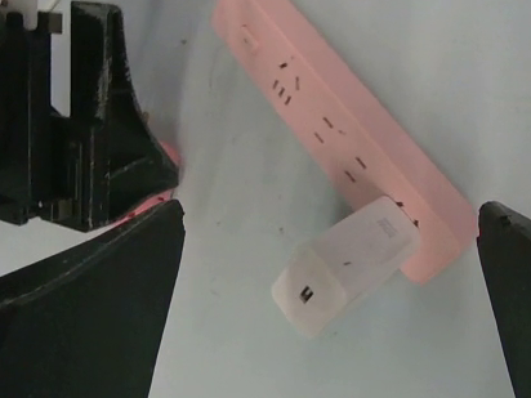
Do you know how wide the plug at <346, 263> is? -> 3.2 cm
In the real world, how long is the plug at <346, 263>? -> 7.5 cm
